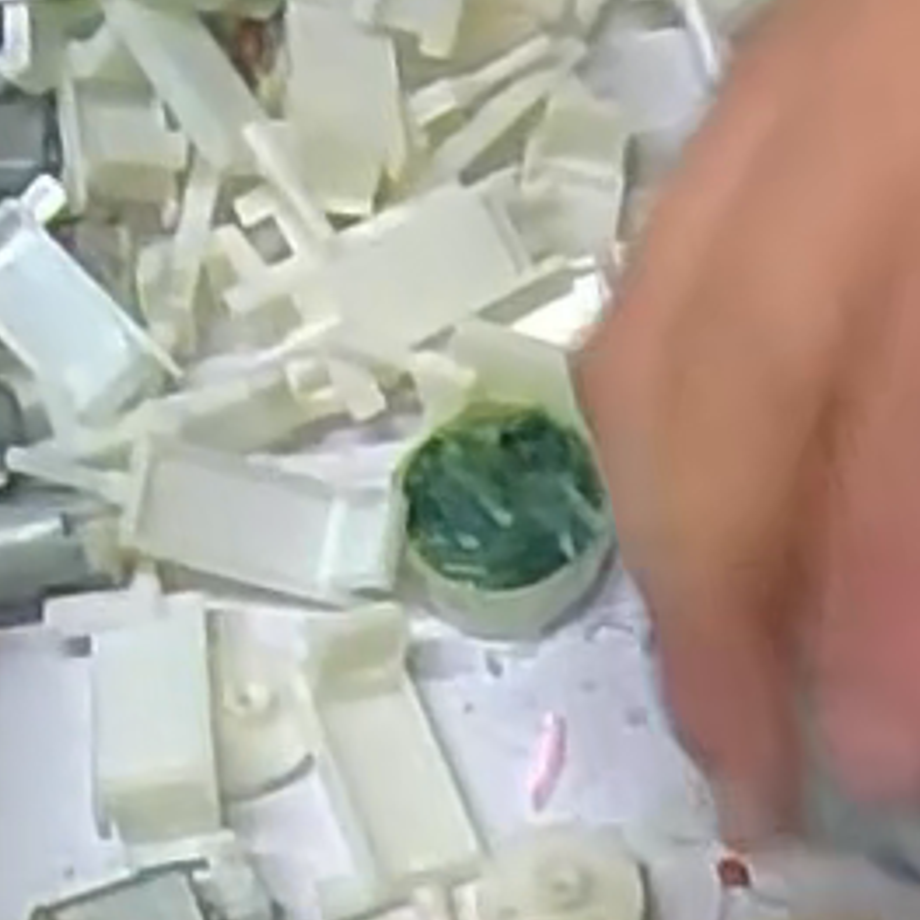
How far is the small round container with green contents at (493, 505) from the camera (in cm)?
31.9
